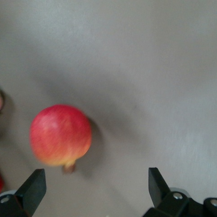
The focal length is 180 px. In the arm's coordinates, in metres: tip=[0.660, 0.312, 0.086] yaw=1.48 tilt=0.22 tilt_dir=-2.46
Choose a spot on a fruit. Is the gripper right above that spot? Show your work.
Fruit: at (60, 134)
Going straight down, the gripper lands at: (110, 153)
Error right in the picture ≈ -0.047 m
Error up in the picture ≈ 0.034 m
Picture right, in the arm's axes = (cos(yaw), sin(yaw)) = (cos(1.48), sin(1.48)) = (0.091, 0.996)
Picture up, in the arm's axes = (-sin(yaw), cos(yaw)) = (-0.996, 0.091)
Move = error right × picture right + error up × picture up = -0.047 × (0.091, 0.996) + 0.034 × (-0.996, 0.091) = (-0.038, -0.044) m
New position = tip + move = (0.660, 0.312) + (-0.038, -0.044) = (0.622, 0.268) m
Distance to move = √((-0.038)² + (-0.044)²) = 0.058 m
Lined up (within 0.02 m)? 0.058 ≥ 0.02, so no
